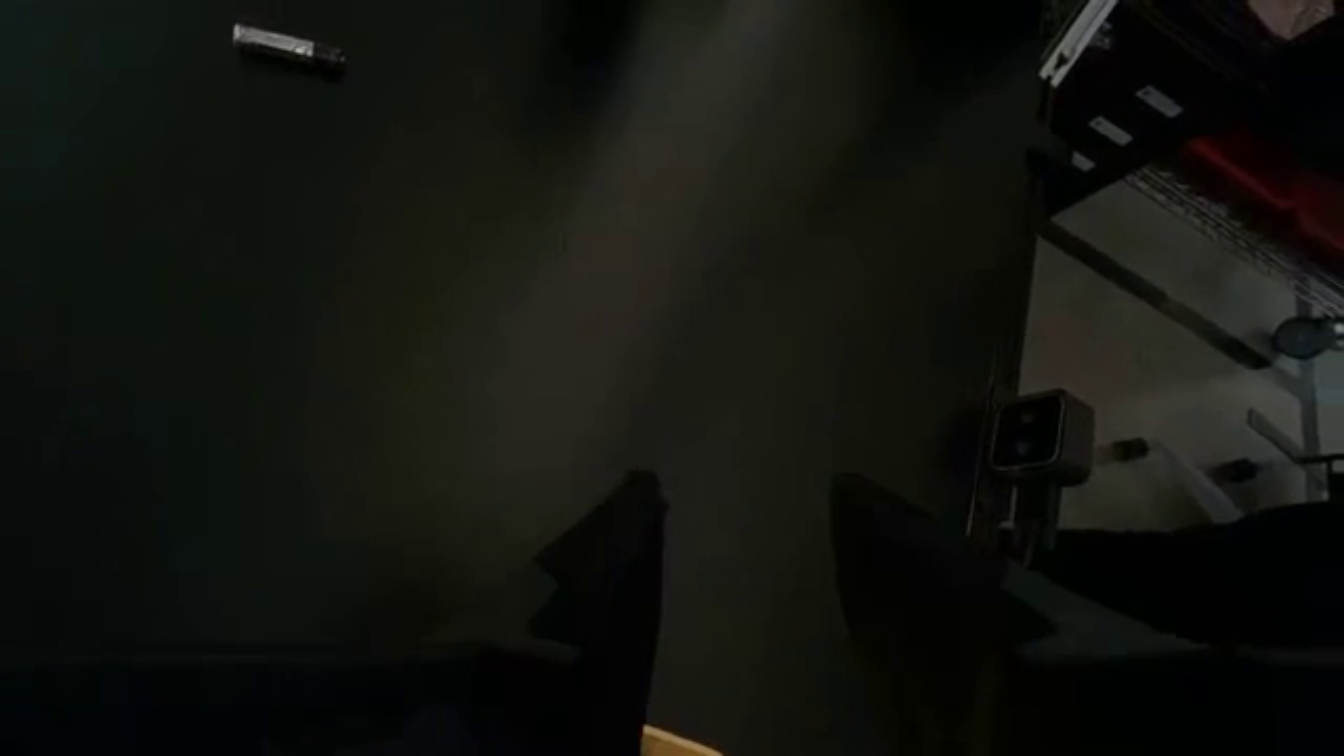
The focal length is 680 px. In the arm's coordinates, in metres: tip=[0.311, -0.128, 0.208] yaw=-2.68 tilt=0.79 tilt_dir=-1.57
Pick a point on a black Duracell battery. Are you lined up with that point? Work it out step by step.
Black Duracell battery: at (309, 53)
Spot straight below the gripper: (504, 577)
Gap right in the image ≈ -0.111 m
Gap up in the image ≈ 0.226 m
Image right, in the arm's axes = (cos(yaw), sin(yaw)) = (cos(-2.68), sin(-2.68)) = (-0.895, -0.445)
Image up, in the arm's axes = (-sin(yaw), cos(yaw)) = (0.445, -0.895)
Move = gap right × image right + gap up × image up = -0.111 × (-0.895, -0.445) + 0.226 × (0.445, -0.895) = (0.200, -0.153) m
Target = tip + move = (0.311, -0.128) + (0.200, -0.153) = (0.511, -0.281) m
Distance to move = √(0.200² + (-0.153)²) = 0.252 m
Lined up (within 0.02 m)? 0.252 ≥ 0.02, so no
